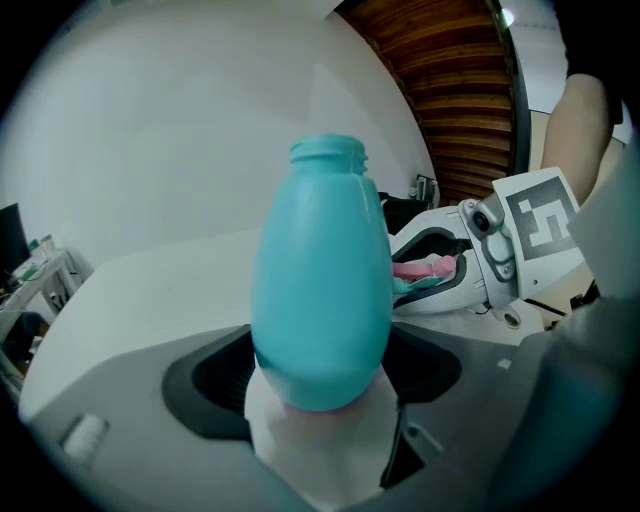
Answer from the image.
Q1. is the teal spray bottle at (x=321, y=291) nearer to camera compared to the point at (x=373, y=139)
(yes/no)
A1. yes

Q2. is the point at (x=326, y=225) nearer to camera compared to the point at (x=378, y=133)
(yes/no)
A2. yes

Q3. is the point at (x=231, y=150) nearer to camera compared to the point at (x=266, y=325)
(yes/no)
A3. no

Q4. is the point at (x=447, y=210) nearer to camera compared to the point at (x=306, y=233)
(yes/no)
A4. no

Q5. What is the direct line distance between the point at (x=306, y=233) and the teal spray bottle at (x=321, y=291)?
A5. about 2.5 centimeters

Q6. I'd like to know the distance between the point at (x=231, y=150) and the point at (x=447, y=210).
A6. about 106.6 centimeters

